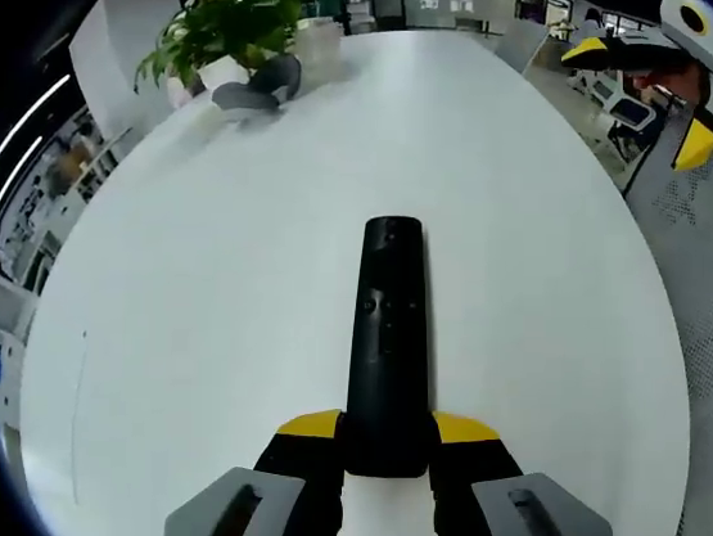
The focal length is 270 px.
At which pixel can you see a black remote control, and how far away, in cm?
(387,345), 11.9 cm

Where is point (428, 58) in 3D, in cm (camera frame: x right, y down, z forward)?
(14.8, -49.4, 48.0)

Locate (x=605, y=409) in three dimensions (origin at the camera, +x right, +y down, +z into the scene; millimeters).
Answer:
(143, 84, 91)

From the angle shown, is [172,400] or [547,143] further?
[547,143]

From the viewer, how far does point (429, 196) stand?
206 mm

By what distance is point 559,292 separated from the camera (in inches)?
5.54

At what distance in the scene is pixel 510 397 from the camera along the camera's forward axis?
115mm

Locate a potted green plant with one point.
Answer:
[229,27]

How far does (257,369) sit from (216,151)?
34.2cm

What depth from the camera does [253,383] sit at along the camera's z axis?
0.484 ft

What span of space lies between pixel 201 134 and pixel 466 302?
1.780ft

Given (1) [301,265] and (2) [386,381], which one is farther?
(1) [301,265]

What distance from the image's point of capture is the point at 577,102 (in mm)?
1784

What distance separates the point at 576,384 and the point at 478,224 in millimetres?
130

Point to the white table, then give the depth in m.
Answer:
(222,280), 0.197 m

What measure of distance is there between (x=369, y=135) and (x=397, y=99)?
11.5 centimetres

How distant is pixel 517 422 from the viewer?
10.7cm

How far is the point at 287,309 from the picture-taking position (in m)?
0.172

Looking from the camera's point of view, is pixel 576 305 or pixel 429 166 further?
pixel 429 166

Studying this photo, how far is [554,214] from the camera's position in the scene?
176 mm
